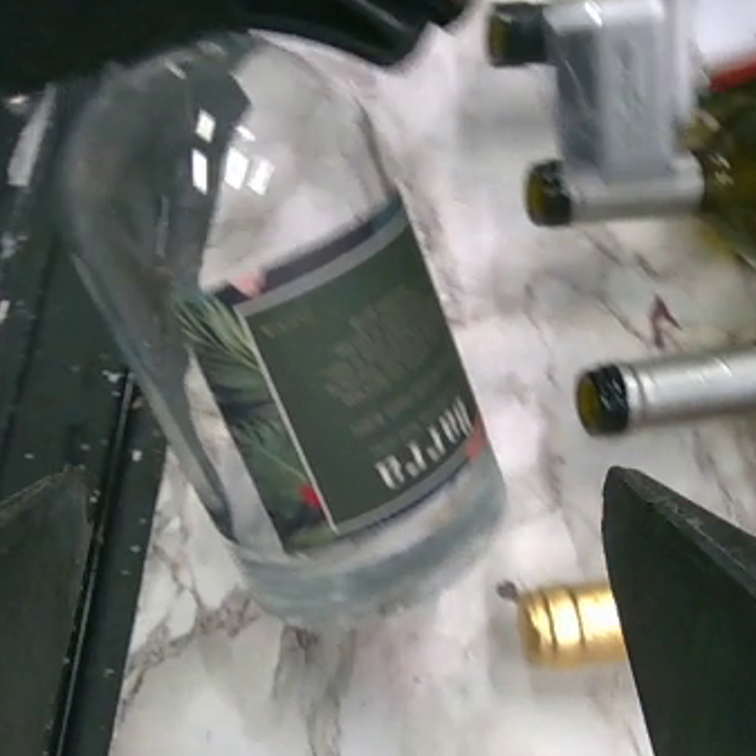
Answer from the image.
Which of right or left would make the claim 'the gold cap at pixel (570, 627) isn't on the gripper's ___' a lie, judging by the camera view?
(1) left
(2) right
(2) right
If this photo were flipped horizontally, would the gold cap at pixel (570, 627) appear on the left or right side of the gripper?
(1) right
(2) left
(2) left
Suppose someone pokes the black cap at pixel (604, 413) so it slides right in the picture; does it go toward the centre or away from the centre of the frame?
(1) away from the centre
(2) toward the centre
(1) away from the centre
